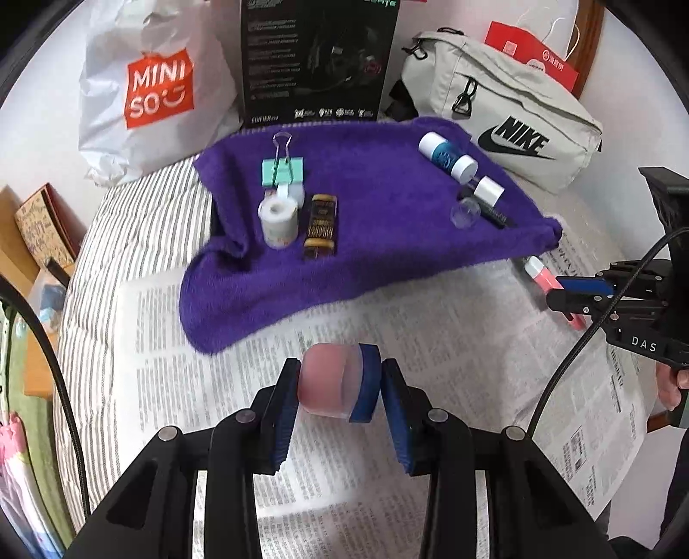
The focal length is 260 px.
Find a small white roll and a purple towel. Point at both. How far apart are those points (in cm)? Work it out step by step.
Small white roll: at (278, 218), depth: about 18.2 cm
Purple towel: at (395, 229), depth: about 22.5 cm
Gap in the image plane: about 9.4 cm
Depth gap = 22.5 - 18.2 = 4.3 cm
Distance = sqrt(gap in the image plane^2 + depth gap^2) = sqrt(9.4^2 + 4.3^2) = 10.3 cm
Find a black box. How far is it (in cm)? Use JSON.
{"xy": [300, 76], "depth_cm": 26.7}
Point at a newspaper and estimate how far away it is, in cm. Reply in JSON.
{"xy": [472, 336], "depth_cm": 18.4}
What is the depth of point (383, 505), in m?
0.118
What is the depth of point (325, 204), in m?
0.220
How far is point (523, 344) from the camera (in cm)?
18.2
